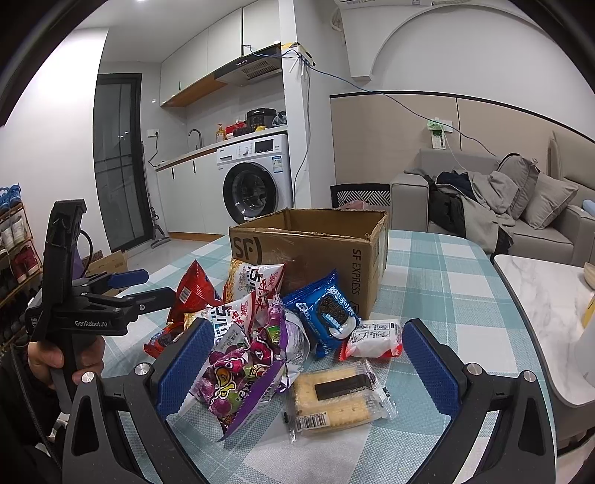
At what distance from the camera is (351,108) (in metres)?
1.537

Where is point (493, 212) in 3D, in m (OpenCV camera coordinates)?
(0.958, -0.236, 0.878)

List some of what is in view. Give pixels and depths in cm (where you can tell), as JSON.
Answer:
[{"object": "blue cookie packet", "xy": [327, 313], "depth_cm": 21.5}, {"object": "clear cracker pack", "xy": [335, 395]}, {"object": "purple candy bag", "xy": [242, 376], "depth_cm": 14.1}, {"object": "box", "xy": [309, 250], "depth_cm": 25.0}]

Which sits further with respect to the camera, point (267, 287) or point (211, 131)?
point (211, 131)

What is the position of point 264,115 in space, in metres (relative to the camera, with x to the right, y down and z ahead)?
(-0.372, -1.176, 1.611)

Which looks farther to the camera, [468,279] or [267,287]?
[468,279]

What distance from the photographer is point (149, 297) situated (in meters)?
0.162

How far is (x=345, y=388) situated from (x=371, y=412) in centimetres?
3.1

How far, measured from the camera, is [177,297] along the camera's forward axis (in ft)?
0.770

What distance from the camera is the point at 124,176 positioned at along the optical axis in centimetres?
175.3

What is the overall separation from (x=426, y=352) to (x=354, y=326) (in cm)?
14.1

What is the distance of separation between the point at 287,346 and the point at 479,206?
3.819ft

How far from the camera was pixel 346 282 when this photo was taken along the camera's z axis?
243 millimetres

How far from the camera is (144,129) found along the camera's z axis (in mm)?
1731

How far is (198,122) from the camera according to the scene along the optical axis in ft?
7.071

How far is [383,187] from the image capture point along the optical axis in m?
1.686

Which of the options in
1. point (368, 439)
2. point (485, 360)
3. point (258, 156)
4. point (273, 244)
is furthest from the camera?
point (258, 156)

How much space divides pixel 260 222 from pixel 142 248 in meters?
2.524
